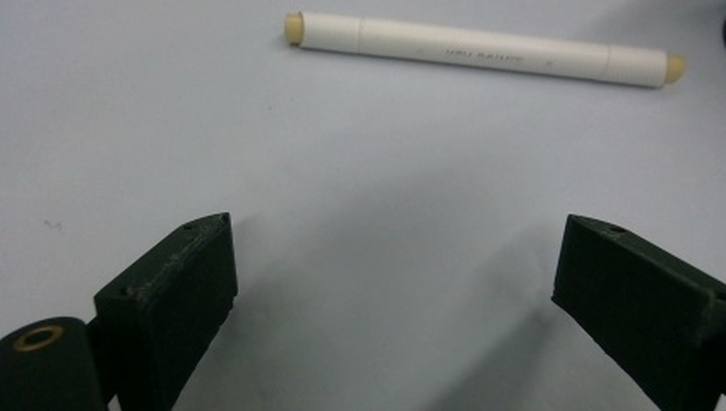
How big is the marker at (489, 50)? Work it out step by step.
Physical size: about 14.7 cm
Edge pixels: (285, 27), (682, 72)
Size in pixels = sqrt((682 - 285)^2 + (72 - 27)^2) = 400 px
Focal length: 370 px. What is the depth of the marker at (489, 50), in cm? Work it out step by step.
Distance = focal length * physical size / size in pixels = 370 * 14.7 / 400 = 13.6 cm
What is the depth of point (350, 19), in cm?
13.8
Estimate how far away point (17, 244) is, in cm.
11.1
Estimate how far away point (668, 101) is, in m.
0.140
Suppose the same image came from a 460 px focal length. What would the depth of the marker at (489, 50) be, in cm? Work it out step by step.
Distance = focal length * physical size / size in pixels = 460 * 14.7 / 400 = 16.9 cm
